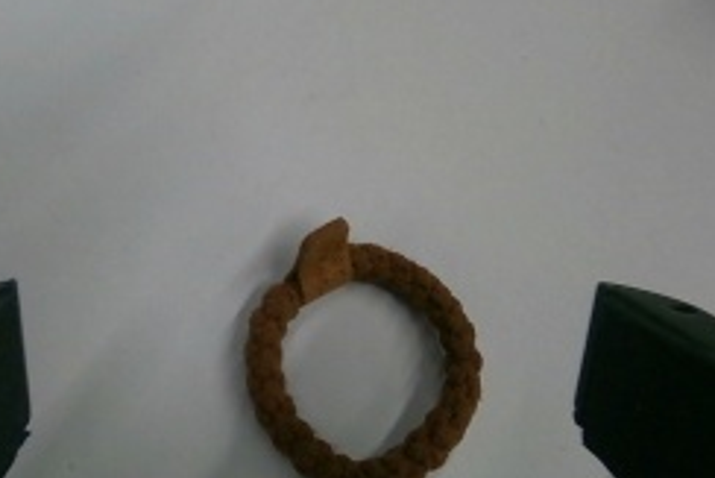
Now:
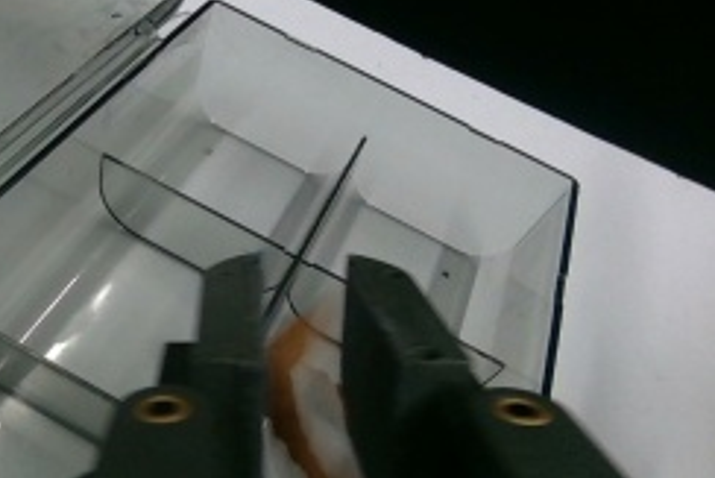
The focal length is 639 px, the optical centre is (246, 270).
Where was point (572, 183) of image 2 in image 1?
out of view
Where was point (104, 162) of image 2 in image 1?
out of view
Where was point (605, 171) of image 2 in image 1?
out of view
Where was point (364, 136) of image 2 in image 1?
out of view
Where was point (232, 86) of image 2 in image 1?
out of view
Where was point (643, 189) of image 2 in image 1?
out of view
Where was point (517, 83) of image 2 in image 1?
out of view
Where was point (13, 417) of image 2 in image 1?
out of view
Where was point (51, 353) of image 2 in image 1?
out of view
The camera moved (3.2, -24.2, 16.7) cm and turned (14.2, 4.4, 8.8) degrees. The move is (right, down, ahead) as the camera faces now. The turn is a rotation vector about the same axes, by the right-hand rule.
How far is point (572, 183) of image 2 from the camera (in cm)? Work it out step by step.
In image 1: out of view, so can't triangulate
Depth by eye ≈ 18.2 cm
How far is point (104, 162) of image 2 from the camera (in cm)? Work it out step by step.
In image 1: out of view, so can't triangulate
Depth by eye ≈ 17.5 cm
